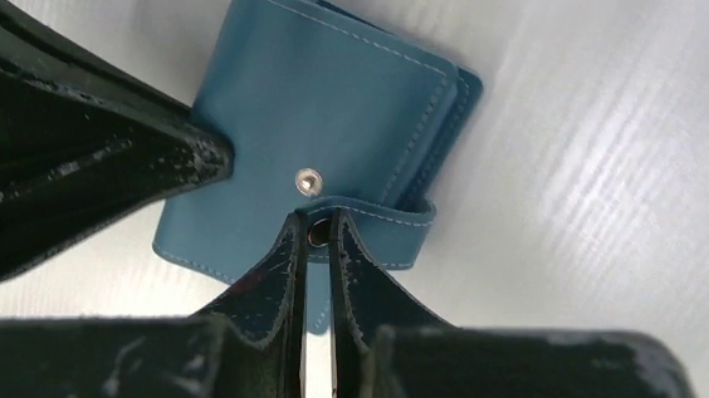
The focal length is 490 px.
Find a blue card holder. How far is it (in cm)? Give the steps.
Pixel: (340, 114)
Endpoints: (192, 108), (424, 195)
Apparent span = sqrt((424 - 192)**2 + (195 - 108)**2) = 248 px
Physical span ~ 7.8 cm
Depth = focal length * physical span / apparent span = 490 * 7.8 / 248 = 15.4 cm
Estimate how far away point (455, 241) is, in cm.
16.3
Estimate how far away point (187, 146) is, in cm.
14.6
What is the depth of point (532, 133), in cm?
14.8
